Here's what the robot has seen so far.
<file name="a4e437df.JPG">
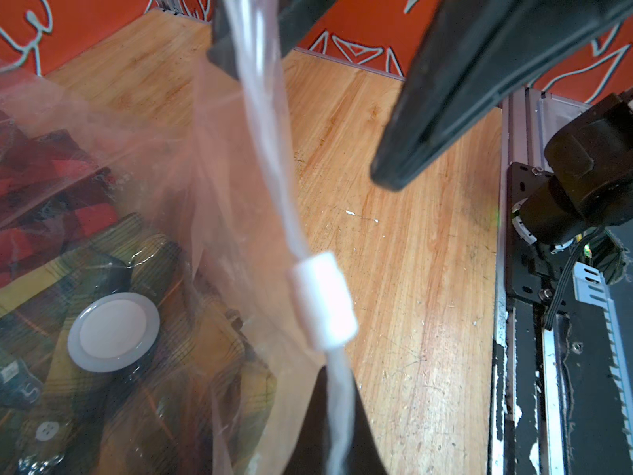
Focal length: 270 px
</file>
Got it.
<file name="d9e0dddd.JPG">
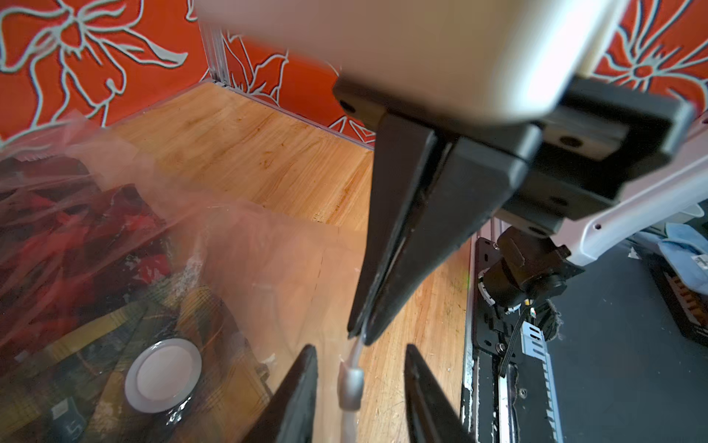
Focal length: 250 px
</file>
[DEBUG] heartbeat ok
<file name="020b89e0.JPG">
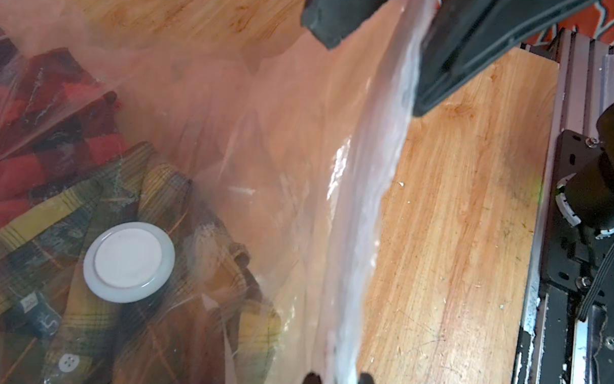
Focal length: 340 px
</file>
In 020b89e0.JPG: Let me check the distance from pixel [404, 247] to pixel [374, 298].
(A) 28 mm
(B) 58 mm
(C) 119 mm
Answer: B
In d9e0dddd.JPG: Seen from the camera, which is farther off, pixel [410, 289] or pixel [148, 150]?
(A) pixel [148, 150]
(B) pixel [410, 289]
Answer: A
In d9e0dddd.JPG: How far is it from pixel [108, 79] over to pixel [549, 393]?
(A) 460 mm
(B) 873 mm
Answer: B
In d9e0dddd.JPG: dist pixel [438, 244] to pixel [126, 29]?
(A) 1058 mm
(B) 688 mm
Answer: B
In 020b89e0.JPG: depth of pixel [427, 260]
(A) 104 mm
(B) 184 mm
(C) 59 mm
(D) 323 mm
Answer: D
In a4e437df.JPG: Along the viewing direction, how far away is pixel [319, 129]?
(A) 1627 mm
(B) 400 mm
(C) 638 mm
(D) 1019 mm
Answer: B
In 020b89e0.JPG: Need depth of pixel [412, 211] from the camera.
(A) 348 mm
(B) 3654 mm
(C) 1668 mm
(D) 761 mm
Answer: A
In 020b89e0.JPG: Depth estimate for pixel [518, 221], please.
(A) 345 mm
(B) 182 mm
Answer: A
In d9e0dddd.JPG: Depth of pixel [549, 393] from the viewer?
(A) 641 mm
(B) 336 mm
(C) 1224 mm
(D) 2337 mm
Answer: B
